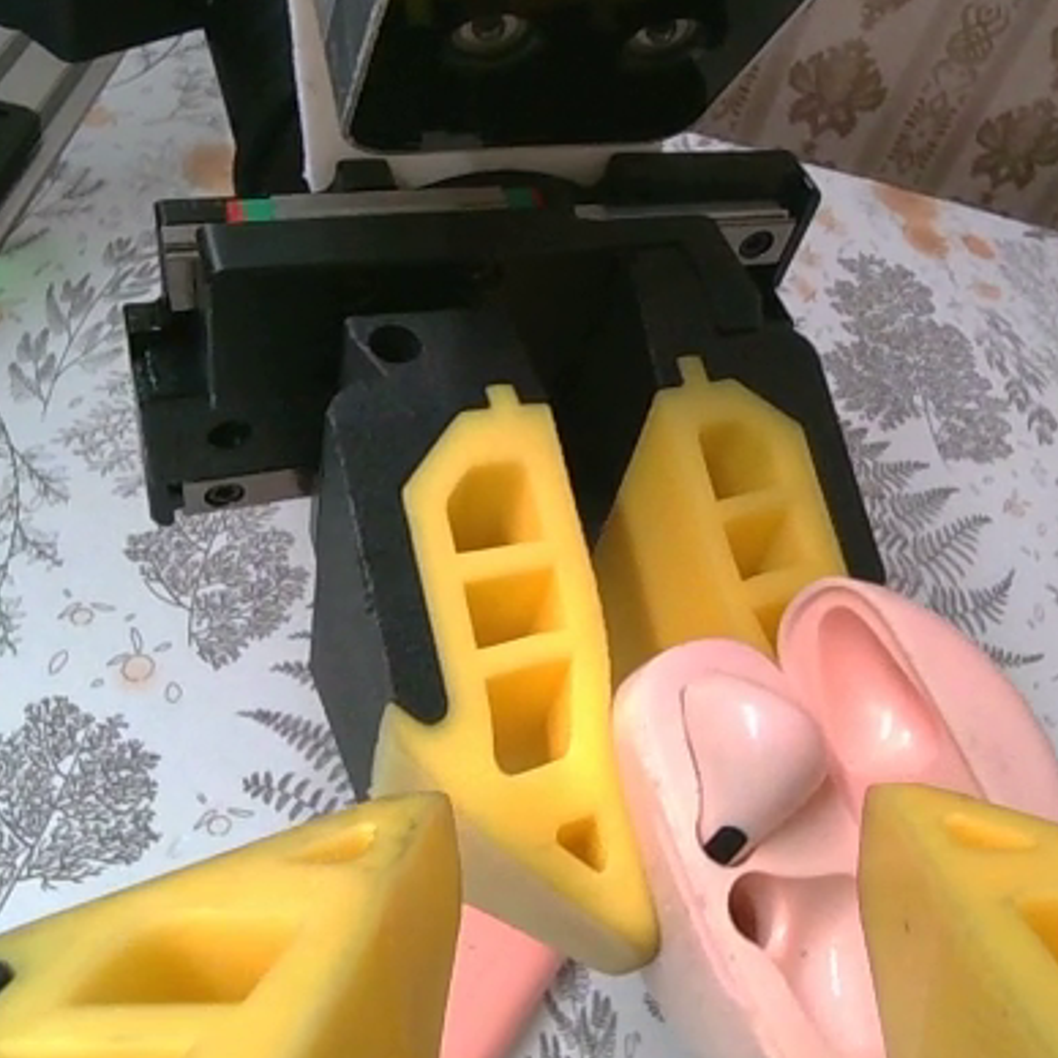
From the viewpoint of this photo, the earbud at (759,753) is 10.7 centimeters away.
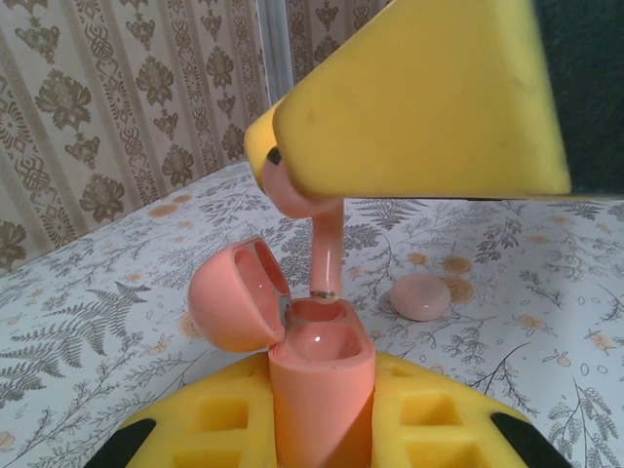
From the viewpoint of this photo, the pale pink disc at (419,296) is 31.1 centimeters away.
